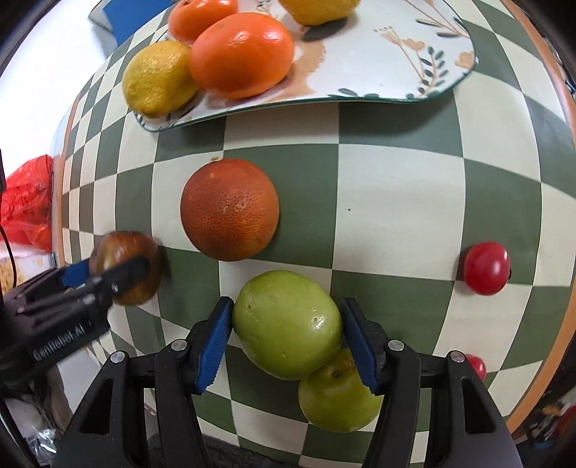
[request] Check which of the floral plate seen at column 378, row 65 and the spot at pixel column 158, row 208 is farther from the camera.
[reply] The spot at pixel column 158, row 208.
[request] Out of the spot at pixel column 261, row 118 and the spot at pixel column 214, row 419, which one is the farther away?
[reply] The spot at pixel column 214, row 419.
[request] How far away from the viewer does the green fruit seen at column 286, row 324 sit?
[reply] 9.0 centimetres.
